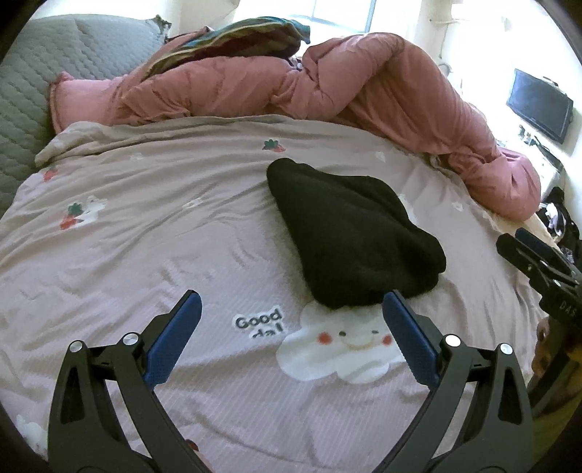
How much farther away does the pink duvet near (327,84) sit than the black garment near (349,237)? Tell me briefly.
About 0.278 meters further away.

depth of the pink printed sheet near (146,226)
Tell me briefly.
Depth: 0.270 meters.

please estimate depth for the point at (337,390)
Tell me briefly.
Roughly 0.156 meters.

Which sits in front relative to the camera, the point at (147,168) or the point at (142,296)? Tell me briefly.
The point at (142,296), I think.

